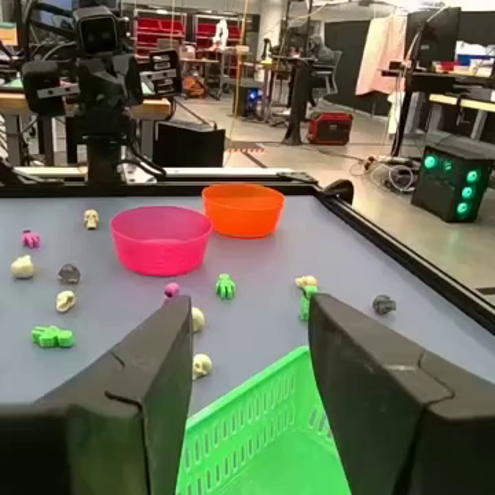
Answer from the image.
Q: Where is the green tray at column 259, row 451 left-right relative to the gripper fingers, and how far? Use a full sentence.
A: Compared with the fingertips, the green tray at column 259, row 451 sits off to the side by 0.9 in right.
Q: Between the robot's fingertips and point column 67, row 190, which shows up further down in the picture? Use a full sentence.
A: In the picture, the robot's fingertips appear further down.
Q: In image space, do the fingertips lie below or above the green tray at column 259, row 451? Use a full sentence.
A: The fingertips appear above the green tray at column 259, row 451 in the picture.
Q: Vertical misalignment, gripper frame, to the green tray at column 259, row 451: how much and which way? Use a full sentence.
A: Looking through the wrist camera, the vertical separation between the gripper's forward line and the green tray at column 259, row 451 is 6.3 in down.
